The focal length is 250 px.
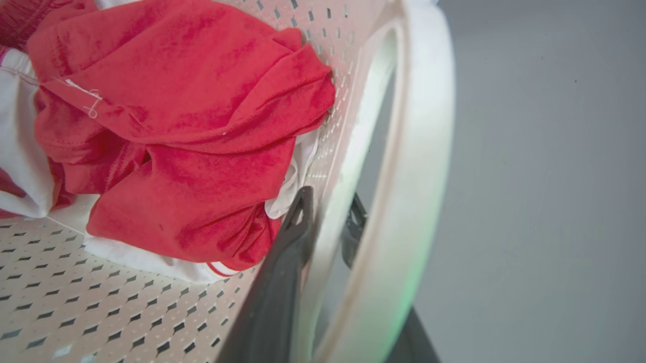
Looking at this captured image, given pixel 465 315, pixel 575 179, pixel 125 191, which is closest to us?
pixel 125 191

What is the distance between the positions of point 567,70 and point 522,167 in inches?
8.81

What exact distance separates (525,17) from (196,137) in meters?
0.640

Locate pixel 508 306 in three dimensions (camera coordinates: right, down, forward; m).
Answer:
(0.265, 0.180, 0.341)

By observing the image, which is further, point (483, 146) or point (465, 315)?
point (483, 146)

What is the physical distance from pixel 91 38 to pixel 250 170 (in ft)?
0.505

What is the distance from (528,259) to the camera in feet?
1.121

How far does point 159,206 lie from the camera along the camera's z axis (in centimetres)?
16.2

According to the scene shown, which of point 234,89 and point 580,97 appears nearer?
point 234,89

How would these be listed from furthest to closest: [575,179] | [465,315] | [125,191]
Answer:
[575,179] → [465,315] → [125,191]

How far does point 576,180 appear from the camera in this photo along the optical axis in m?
0.432

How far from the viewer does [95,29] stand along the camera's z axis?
0.177 meters

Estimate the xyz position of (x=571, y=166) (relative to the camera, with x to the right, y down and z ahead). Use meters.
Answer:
(0.468, -0.024, 0.447)

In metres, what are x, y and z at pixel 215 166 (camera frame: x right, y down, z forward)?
(-0.076, -0.009, 0.179)

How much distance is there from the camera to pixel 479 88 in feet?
1.493

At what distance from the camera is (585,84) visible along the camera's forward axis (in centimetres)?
46.2

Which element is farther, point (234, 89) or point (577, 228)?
point (577, 228)

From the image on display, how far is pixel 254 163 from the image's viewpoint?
184 mm

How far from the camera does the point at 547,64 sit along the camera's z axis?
0.463 meters

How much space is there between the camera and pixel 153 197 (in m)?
0.164

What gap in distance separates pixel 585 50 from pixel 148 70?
0.739m

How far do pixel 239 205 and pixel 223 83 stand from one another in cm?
9.2

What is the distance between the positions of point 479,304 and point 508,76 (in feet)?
1.350
